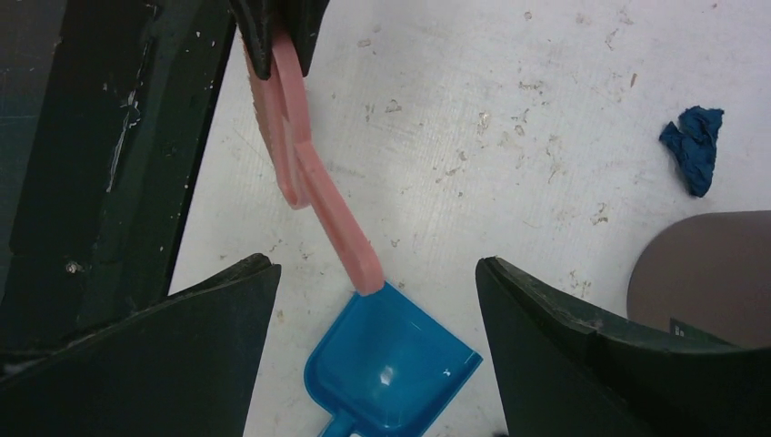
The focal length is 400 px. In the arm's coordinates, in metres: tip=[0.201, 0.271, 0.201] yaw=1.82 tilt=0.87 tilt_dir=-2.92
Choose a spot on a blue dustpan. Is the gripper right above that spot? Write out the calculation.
Blue dustpan: at (389, 368)
Where the gripper would land: (374, 266)
Error right in the picture ≈ 0.018 m
Error up in the picture ≈ -0.114 m
Picture right, in the arm's axes = (cos(yaw), sin(yaw)) = (cos(1.82), sin(1.82)) = (-0.247, 0.969)
Picture up, in the arm's axes = (-sin(yaw), cos(yaw)) = (-0.969, -0.247)
Move = error right × picture right + error up × picture up = 0.018 × (-0.247, 0.969) + (-0.114) × (-0.969, -0.247) = (0.106, 0.046) m
Goal = tip + move = (0.201, 0.271) + (0.106, 0.046) = (0.307, 0.317) m
Distance to move = √(0.106² + 0.046²) = 0.116 m
Lined up (within 0.02 m)? 0.116 ≥ 0.02, so no
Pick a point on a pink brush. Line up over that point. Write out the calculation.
Pink brush: at (306, 184)
Where the gripper would land: (374, 266)
Error right in the picture ≈ -0.029 m
Error up in the picture ≈ 0.033 m
Picture right, in the arm's axes = (cos(yaw), sin(yaw)) = (cos(1.82), sin(1.82)) = (-0.247, 0.969)
Picture up, in the arm's axes = (-sin(yaw), cos(yaw)) = (-0.969, -0.247)
Move = error right × picture right + error up × picture up = -0.029 × (-0.247, 0.969) + 0.033 × (-0.969, -0.247) = (-0.025, -0.036) m
Goal = tip + move = (0.201, 0.271) + (-0.025, -0.036) = (0.176, 0.235) m
Distance to move = √((-0.025)² + (-0.036)²) = 0.044 m
Already lined up (within 0.02 m)? 0.044 ≥ 0.02, so no
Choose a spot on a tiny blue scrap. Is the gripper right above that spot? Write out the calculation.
Tiny blue scrap: at (692, 140)
Where the gripper would land: (374, 266)
Error right in the picture ≈ 0.279 m
Error up in the picture ≈ 0.086 m
Picture right, in the arm's axes = (cos(yaw), sin(yaw)) = (cos(1.82), sin(1.82)) = (-0.247, 0.969)
Picture up, in the arm's axes = (-sin(yaw), cos(yaw)) = (-0.969, -0.247)
Move = error right × picture right + error up × picture up = 0.279 × (-0.247, 0.969) + 0.086 × (-0.969, -0.247) = (-0.152, 0.249) m
Goal = tip + move = (0.201, 0.271) + (-0.152, 0.249) = (0.049, 0.520) m
Distance to move = √((-0.152)² + 0.249²) = 0.292 m
Lined up (within 0.02 m)? 0.292 ≥ 0.02, so no
